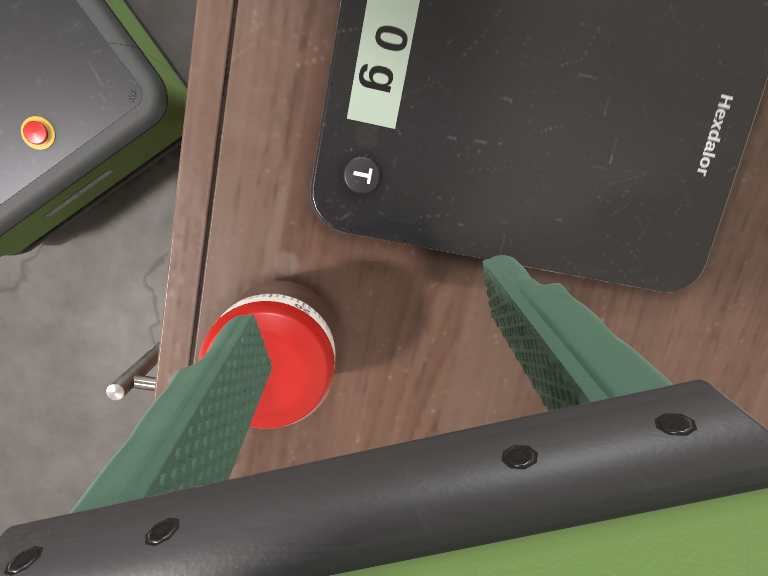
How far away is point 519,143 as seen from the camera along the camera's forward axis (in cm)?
24.8

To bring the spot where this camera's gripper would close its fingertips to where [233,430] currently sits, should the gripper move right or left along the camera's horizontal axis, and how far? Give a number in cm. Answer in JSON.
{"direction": "left", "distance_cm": 4.0}

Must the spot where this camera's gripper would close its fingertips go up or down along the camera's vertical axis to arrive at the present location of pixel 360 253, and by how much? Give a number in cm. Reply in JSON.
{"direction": "up", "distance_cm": 3.0}

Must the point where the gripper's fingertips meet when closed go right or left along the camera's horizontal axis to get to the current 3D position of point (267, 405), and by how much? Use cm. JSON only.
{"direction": "left", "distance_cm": 4.9}

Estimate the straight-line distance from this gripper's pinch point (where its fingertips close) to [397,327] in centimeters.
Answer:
9.9

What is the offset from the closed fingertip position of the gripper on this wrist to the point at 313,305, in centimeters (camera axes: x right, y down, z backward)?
(-3.1, -0.2, -6.0)

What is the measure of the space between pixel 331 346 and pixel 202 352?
0.057 m

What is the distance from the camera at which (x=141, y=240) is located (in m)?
1.034

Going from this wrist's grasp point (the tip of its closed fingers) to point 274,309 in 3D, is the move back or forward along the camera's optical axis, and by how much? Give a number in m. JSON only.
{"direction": "forward", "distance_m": 0.032}

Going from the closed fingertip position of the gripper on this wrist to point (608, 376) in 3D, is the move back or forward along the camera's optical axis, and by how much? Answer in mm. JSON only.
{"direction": "back", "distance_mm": 91}

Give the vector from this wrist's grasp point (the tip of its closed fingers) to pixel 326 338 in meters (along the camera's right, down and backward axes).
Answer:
(-0.023, 0.013, -0.040)

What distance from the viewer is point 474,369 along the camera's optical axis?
11.50 inches

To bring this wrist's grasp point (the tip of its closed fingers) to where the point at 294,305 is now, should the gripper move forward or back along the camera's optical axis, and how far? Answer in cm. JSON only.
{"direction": "forward", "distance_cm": 4.0}

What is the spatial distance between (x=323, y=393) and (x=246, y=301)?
55mm

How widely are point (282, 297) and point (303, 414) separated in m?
0.055

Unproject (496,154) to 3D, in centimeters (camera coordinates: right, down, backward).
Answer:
(5.7, -6.8, -24.8)

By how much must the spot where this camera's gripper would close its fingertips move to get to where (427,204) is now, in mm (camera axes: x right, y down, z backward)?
(26, -53, -65)

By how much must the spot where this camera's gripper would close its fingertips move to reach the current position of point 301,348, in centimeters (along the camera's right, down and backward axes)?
(-3.3, 1.6, -3.1)

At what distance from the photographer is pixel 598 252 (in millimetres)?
264

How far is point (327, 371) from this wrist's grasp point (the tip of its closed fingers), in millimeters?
52
